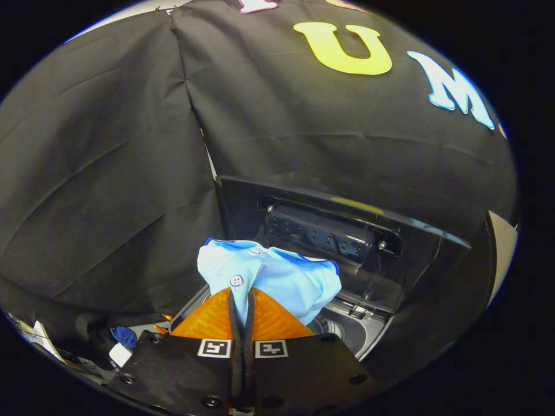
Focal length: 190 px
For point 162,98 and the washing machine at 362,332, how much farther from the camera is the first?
24.3cm

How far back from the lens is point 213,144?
67.9cm

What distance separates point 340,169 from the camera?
69.7cm

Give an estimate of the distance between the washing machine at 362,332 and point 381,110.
72.4cm

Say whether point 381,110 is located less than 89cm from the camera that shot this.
Yes

